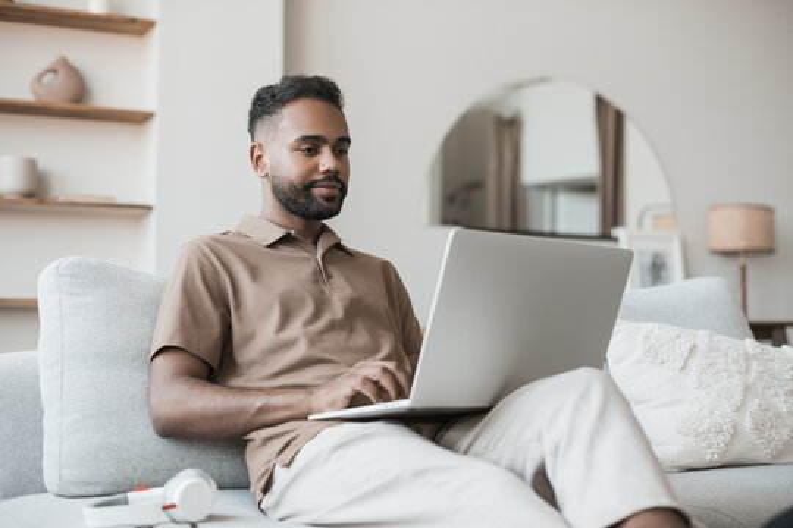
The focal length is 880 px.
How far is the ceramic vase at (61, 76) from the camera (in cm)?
353.1
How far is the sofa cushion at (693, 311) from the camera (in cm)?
244.1
